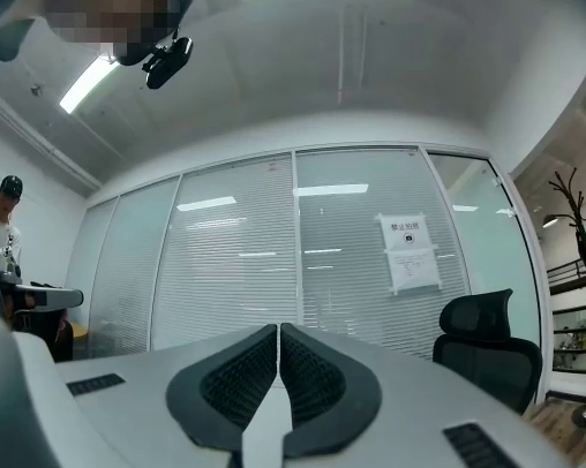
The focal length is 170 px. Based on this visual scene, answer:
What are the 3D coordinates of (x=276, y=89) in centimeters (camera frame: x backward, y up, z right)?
(-178.3, 176.0, -17.4)

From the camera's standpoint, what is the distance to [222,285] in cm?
100.1

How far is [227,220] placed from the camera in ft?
3.88

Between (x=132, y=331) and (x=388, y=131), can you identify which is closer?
(x=132, y=331)

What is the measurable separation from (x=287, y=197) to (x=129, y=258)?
1496 millimetres

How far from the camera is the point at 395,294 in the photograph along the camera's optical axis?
0.85 metres

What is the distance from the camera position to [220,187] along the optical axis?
1.32 meters

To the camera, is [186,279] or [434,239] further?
[186,279]

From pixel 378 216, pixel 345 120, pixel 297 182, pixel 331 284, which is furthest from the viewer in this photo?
pixel 345 120

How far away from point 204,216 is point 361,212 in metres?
1.11

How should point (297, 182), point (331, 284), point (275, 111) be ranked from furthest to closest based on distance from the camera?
point (275, 111) > point (297, 182) > point (331, 284)

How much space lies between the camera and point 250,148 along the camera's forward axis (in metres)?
1.45

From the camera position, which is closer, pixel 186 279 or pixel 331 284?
pixel 331 284

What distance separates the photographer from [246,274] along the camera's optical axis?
1009mm

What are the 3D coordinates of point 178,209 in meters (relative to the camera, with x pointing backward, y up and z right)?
(-1.305, 0.220, -0.970)

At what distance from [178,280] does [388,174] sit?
5.470ft

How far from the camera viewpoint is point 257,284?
98.0cm

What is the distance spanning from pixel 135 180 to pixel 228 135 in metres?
1.30

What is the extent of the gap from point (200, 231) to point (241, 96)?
6.015 feet

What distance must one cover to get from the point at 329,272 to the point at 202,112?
8.247 feet

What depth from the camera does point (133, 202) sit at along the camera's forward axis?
1468 mm

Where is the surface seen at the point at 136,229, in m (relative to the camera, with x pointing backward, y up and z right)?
(-1.301, 0.054, -1.476)

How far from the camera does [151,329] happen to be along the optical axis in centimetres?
92.3
